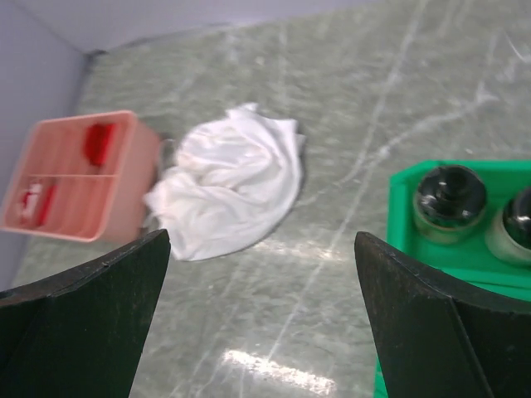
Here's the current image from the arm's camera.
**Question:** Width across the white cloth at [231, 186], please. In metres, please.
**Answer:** 0.274 metres

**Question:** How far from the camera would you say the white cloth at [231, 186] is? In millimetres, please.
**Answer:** 510 millimetres

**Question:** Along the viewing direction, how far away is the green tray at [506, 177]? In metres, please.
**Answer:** 0.327 metres

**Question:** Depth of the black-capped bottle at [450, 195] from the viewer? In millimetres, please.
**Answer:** 281 millimetres

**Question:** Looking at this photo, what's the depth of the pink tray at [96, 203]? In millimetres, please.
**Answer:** 567 millimetres

